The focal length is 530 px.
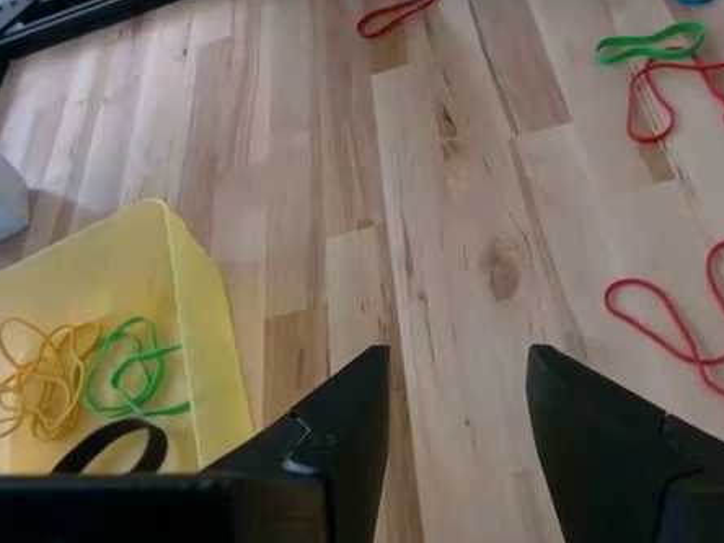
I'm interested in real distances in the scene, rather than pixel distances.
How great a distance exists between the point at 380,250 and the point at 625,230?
0.15 m

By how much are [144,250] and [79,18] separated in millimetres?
386

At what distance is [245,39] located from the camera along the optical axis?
0.51 m

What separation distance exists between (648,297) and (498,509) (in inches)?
5.30

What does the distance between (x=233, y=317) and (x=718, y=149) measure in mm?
318

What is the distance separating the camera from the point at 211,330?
31.7cm

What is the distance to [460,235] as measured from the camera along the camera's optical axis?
1.069ft

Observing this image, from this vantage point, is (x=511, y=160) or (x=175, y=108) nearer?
(x=511, y=160)

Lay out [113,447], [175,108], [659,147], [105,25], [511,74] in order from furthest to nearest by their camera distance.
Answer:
[105,25] > [175,108] > [511,74] > [113,447] > [659,147]

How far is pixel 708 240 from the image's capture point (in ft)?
0.88

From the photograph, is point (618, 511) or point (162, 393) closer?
point (618, 511)

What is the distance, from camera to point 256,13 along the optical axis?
20.55 inches

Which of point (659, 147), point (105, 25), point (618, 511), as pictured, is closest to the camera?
point (618, 511)

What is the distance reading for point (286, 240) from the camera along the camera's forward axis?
37.4cm

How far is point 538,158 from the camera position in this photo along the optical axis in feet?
1.08

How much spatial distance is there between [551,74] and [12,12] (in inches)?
24.10

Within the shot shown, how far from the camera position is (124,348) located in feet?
1.22

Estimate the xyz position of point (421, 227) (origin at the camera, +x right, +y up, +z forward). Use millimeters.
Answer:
(39, 28, 339)

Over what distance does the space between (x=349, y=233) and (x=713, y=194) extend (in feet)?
0.73

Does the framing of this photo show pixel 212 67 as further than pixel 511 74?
Yes

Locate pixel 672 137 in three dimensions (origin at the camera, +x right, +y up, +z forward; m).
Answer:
(0.190, 0.082, 0.303)

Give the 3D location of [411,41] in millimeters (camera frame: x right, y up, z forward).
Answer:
(41, 186, 427)

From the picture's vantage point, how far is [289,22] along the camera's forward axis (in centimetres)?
49.8
